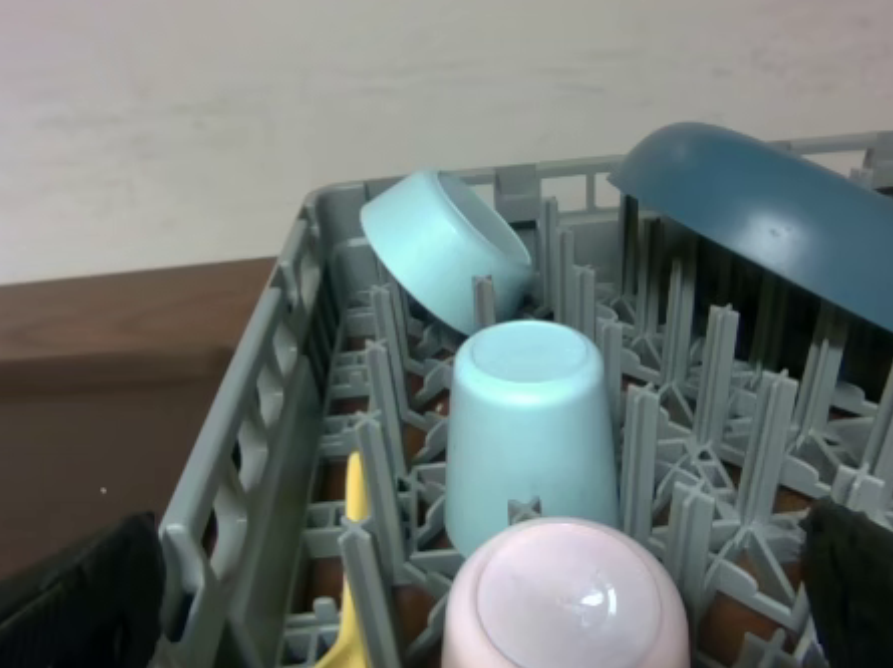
* **the pink cup lateral offset from jaws (mm; use signs: + is right):** 23
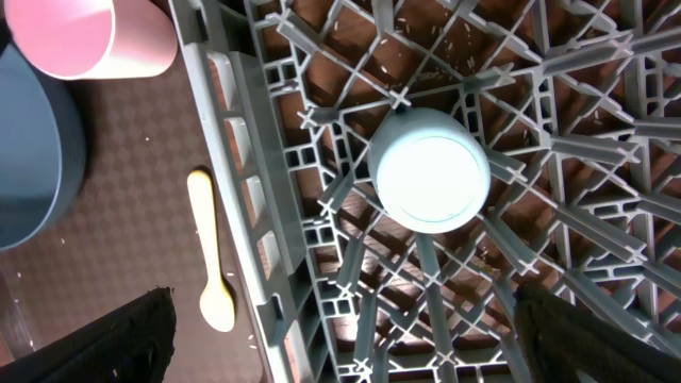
* **the pink cup lateral offset from jaws (mm; use signs: + is right):** -181
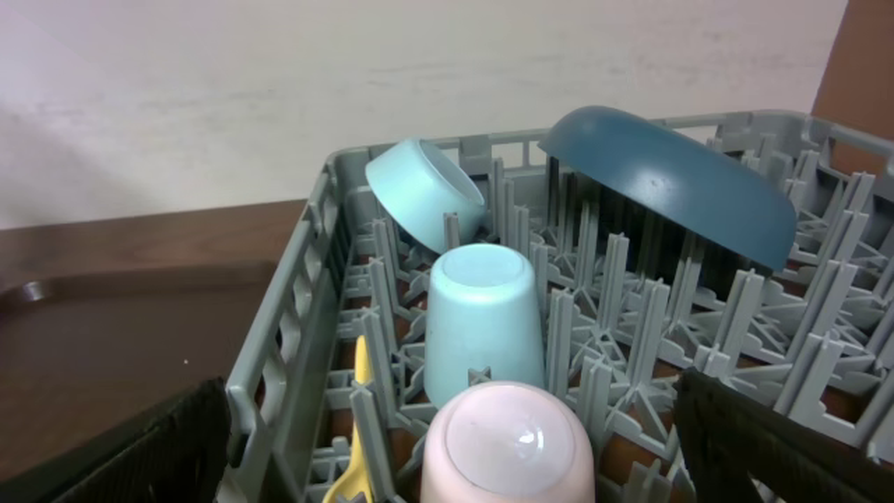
* **the pink cup lateral offset from jaws (mm; count right as positive):** 22
